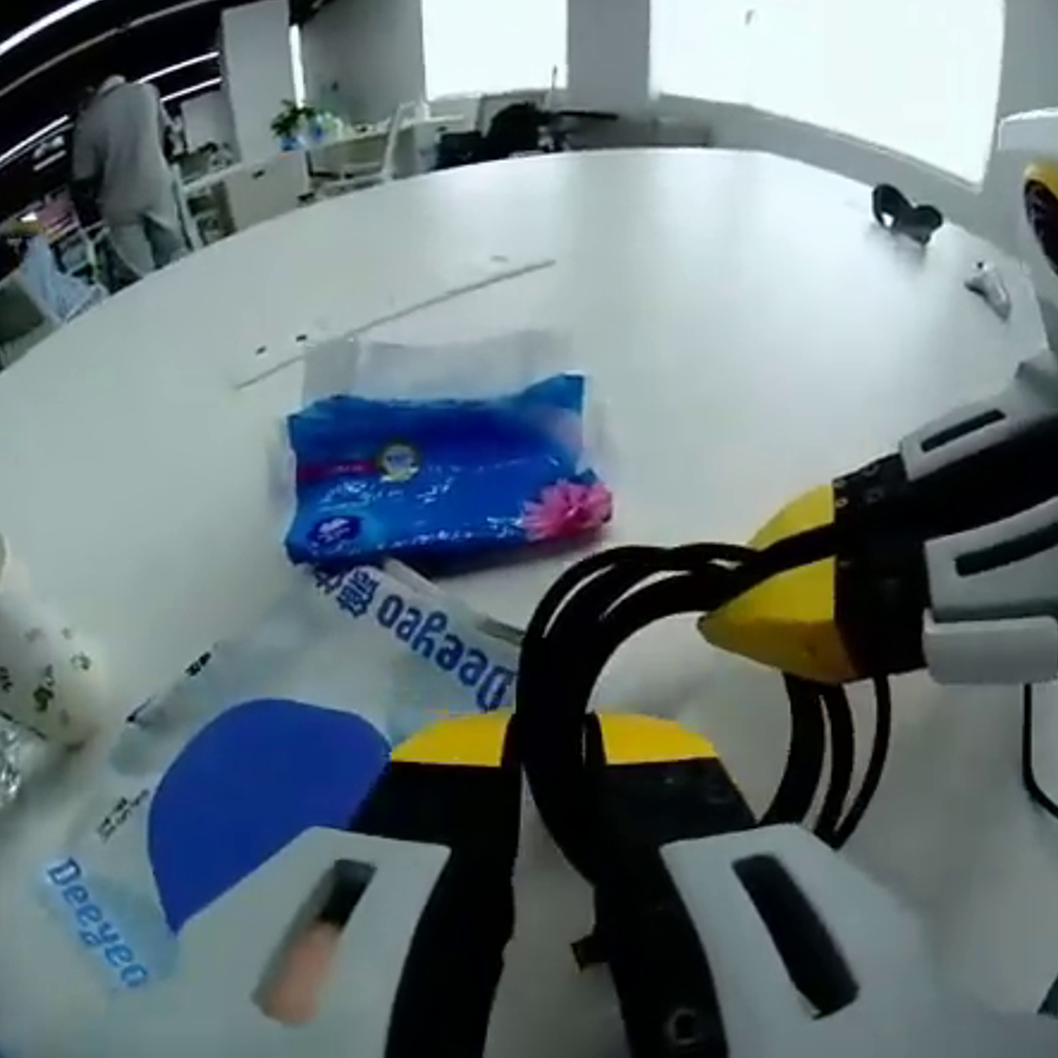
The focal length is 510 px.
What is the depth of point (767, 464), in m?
0.238
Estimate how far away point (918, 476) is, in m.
0.105
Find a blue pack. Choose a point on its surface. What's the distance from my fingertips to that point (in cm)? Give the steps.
Where the fingertips would meet: pixel (527, 695), depth ≈ 12.4 cm
Blue pack: pixel (404, 478), depth ≈ 20.9 cm
Forward = object depth − fingertip depth = 20.9 − 12.4 = 8.5 cm
Right of the fingertips ≈ -5.3 cm
Down from the fingertips ≈ -6.0 cm
Total distance = √(forward² + right² + down²) = √(8.5² + (-5.3)² + (-6.0)²) = 11.7 cm
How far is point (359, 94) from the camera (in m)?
3.693
